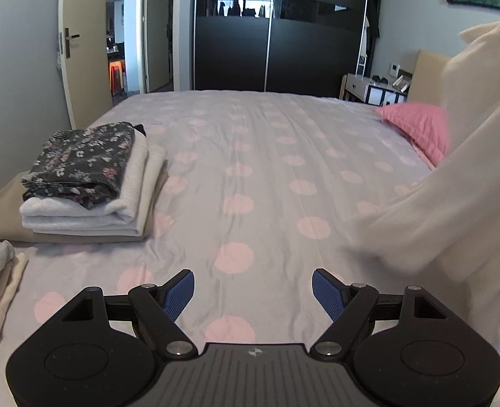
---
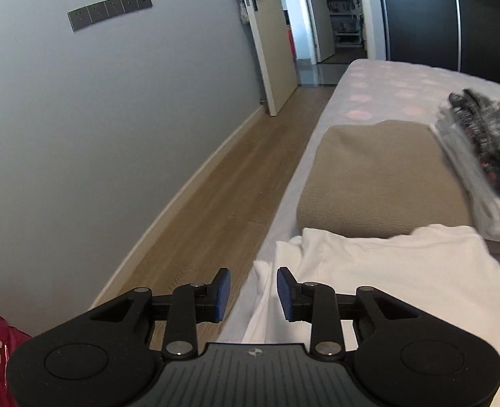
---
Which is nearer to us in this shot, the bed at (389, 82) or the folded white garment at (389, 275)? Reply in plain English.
The folded white garment sits closer.
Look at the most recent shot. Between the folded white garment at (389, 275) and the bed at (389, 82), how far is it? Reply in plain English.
approx 0.92 m
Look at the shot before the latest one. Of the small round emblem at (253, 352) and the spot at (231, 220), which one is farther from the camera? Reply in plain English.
That would be the spot at (231, 220).
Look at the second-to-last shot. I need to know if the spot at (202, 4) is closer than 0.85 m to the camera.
nope
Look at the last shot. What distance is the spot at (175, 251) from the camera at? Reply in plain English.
That's 1.04 m.
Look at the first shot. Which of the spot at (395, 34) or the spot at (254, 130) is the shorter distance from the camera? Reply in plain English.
I'd say the spot at (254, 130).
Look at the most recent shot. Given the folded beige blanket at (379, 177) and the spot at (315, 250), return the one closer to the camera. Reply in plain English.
The spot at (315, 250) is nearer the lens.
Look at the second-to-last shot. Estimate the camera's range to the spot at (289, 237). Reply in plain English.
That's 0.49 m.
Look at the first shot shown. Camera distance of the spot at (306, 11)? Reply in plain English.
Looks like 1.81 m.
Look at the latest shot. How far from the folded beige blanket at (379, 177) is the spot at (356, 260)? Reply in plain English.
Just about 0.15 m.
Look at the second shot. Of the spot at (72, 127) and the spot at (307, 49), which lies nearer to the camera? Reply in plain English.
The spot at (72, 127), I think.
